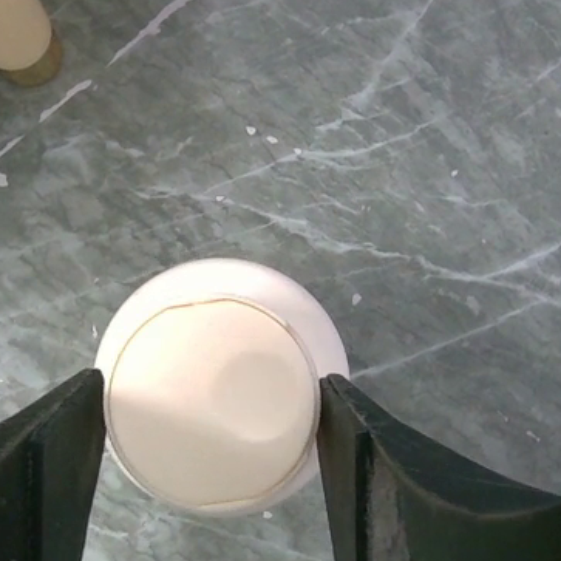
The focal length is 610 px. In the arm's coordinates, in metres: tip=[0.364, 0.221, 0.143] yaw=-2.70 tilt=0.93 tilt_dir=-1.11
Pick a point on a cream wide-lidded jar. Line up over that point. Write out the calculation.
Cream wide-lidded jar: at (214, 359)
Where the gripper would land: (221, 377)
Gap right in the image ~ -0.001 m
Gap up in the image ~ 0.006 m
Image right, in the arm's axes = (cos(yaw), sin(yaw)) = (cos(-2.70), sin(-2.70)) = (-0.904, -0.427)
Image up, in the arm's axes = (-sin(yaw), cos(yaw)) = (0.427, -0.904)
Move = gap right * image right + gap up * image up = -0.001 * (-0.904, -0.427) + 0.006 * (0.427, -0.904) = (0.003, -0.005) m
Goal = tip + move = (0.364, 0.221) + (0.003, -0.005) = (0.367, 0.216) m
Length of the move = sqrt(0.003**2 + (-0.005)**2) = 0.006 m
Lined up already (within 0.02 m)? 0.006 < 0.02, so yes
